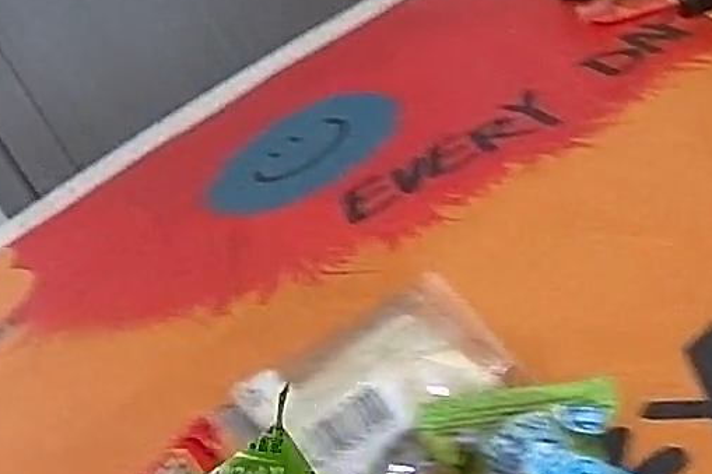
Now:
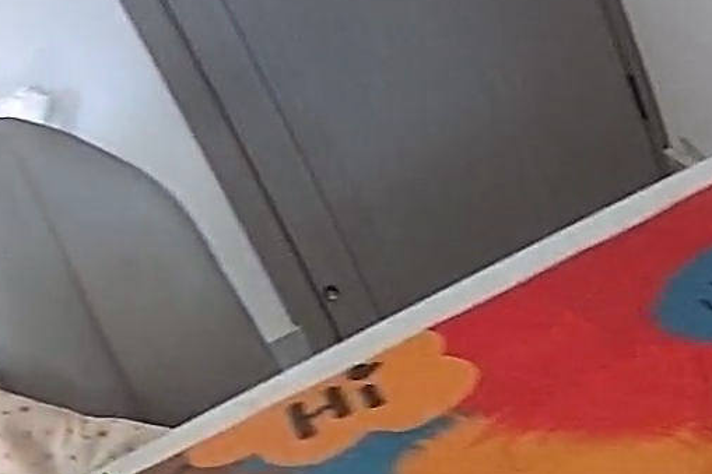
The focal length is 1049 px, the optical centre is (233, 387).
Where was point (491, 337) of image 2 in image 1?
[57, 244]
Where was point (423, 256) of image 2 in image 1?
hidden
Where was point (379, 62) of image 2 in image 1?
[104, 0]
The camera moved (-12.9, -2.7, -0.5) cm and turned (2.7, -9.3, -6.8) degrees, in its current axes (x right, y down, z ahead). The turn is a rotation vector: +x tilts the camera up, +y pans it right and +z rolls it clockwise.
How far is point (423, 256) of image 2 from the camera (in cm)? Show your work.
In image 1: hidden, so can't triangulate
Depth by eye ≈ 206.9 cm
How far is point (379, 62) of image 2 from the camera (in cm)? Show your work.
In image 1: (104, 0)
Lens distortion: too large to triangulate
Depth by eye ≈ 189.2 cm
